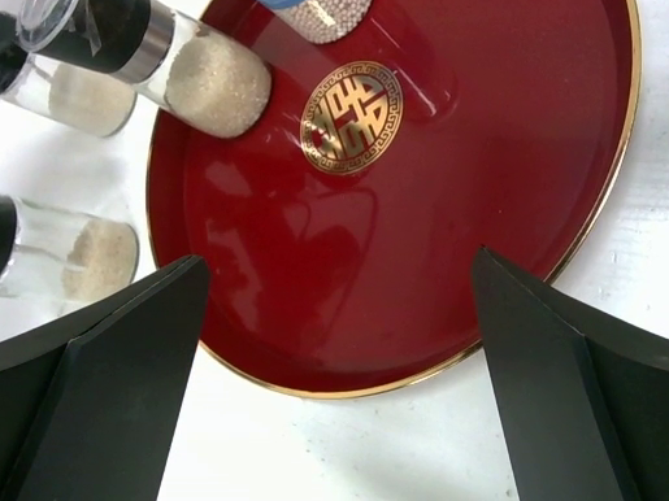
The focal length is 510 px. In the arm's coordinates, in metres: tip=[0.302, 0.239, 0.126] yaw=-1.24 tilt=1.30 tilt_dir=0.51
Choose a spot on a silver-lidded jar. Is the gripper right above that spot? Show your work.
Silver-lidded jar: at (86, 17)
Spot straight below the gripper: (472, 310)
Error right in the image ≈ -0.122 m
Error up in the image ≈ 0.129 m
Image right, in the arm's axes = (cos(yaw), sin(yaw)) = (cos(-1.24), sin(-1.24)) = (0.325, -0.946)
Image up, in the arm's axes = (-sin(yaw), cos(yaw)) = (0.946, 0.325)
Move = error right × image right + error up × image up = -0.122 × (0.325, -0.946) + 0.129 × (0.946, 0.325) = (0.082, 0.157) m
New position = tip + move = (0.302, 0.239) + (0.082, 0.157) = (0.384, 0.396) m
Length of the move = √(0.082² + 0.157²) = 0.177 m
Lined up (within 0.02 m)? 0.177 ≥ 0.02, so no
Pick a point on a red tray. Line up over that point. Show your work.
Red tray: at (487, 73)
Spot straight below the gripper: (472, 310)
Error right in the image ≈ 0.022 m
Error up in the image ≈ 0.114 m
Image right, in the arm's axes = (cos(yaw), sin(yaw)) = (cos(-1.24), sin(-1.24)) = (0.325, -0.946)
Image up, in the arm's axes = (-sin(yaw), cos(yaw)) = (0.946, 0.325)
Move = error right × image right + error up × image up = 0.022 × (0.325, -0.946) + 0.114 × (0.946, 0.325) = (0.115, 0.016) m
New position = tip + move = (0.302, 0.239) + (0.115, 0.016) = (0.417, 0.255) m
Length of the move = √(0.115² + 0.016²) = 0.116 m
Lined up before moving (within 0.02 m)? 0.116 ≥ 0.02, so no
